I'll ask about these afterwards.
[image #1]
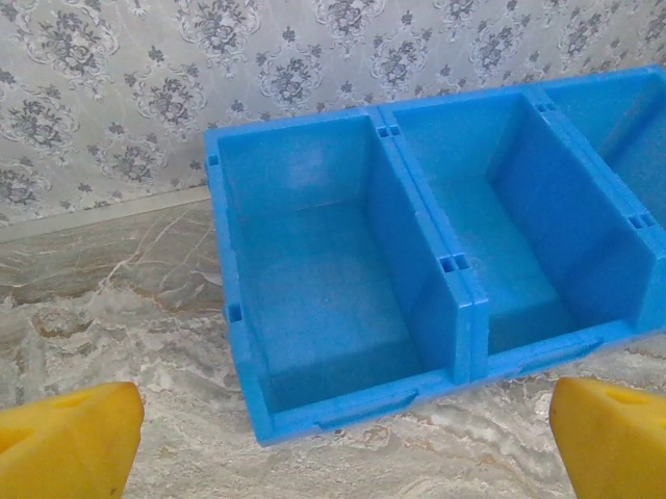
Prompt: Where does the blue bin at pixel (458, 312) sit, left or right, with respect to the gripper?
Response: right

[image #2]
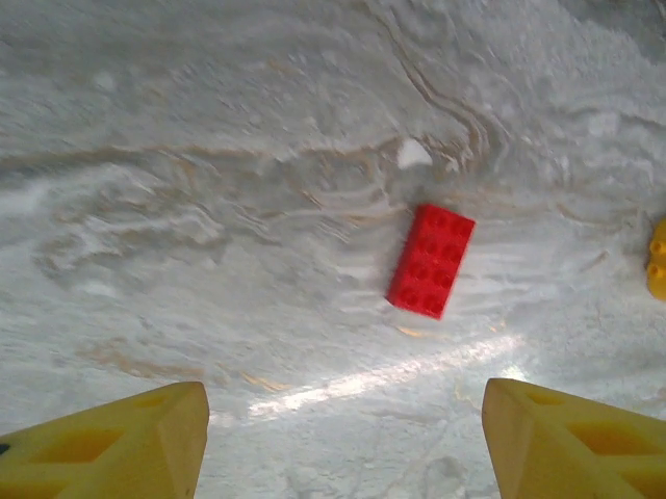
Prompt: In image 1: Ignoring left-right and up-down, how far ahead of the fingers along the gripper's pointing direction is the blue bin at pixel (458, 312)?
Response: 14.9 centimetres

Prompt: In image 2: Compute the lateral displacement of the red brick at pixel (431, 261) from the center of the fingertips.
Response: 5.2 centimetres to the right

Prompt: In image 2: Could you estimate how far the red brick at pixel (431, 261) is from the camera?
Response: 24.1 centimetres

